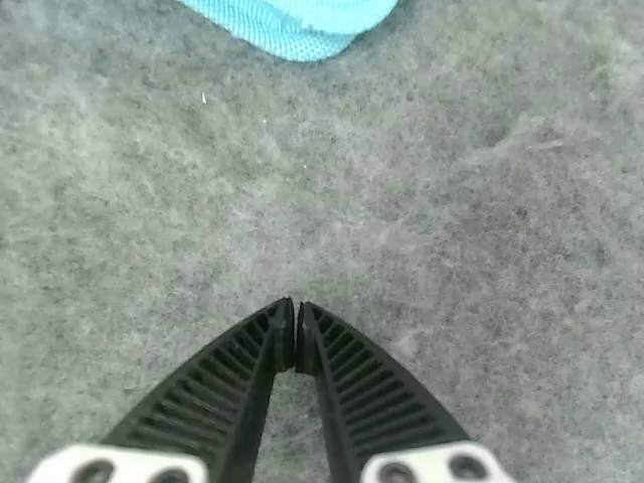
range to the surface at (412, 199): 5.6 inches
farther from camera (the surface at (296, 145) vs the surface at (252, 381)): the surface at (296, 145)
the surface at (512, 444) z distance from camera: 5.6 inches
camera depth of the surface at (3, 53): 5.1 inches
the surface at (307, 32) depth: 5.1 inches
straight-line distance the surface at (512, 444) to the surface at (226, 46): 5.9 inches
